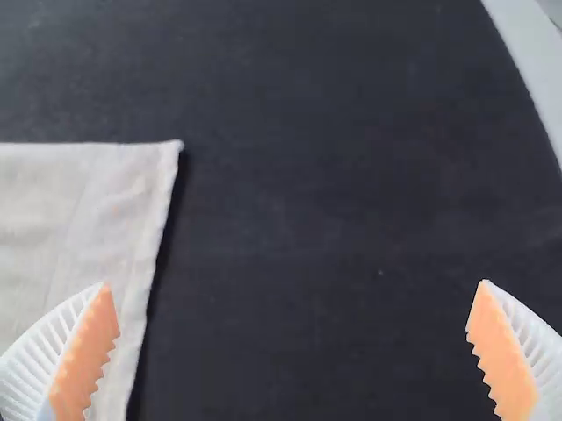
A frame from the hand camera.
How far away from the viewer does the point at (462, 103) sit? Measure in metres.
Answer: 0.445 metres
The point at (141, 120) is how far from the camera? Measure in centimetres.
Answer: 43.0 centimetres
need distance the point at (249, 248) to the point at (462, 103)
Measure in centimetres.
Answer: 26.4 centimetres
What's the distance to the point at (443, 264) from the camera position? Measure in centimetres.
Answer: 33.7 centimetres
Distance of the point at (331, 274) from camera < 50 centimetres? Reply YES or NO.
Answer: YES
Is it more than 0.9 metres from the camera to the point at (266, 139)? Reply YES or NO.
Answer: NO
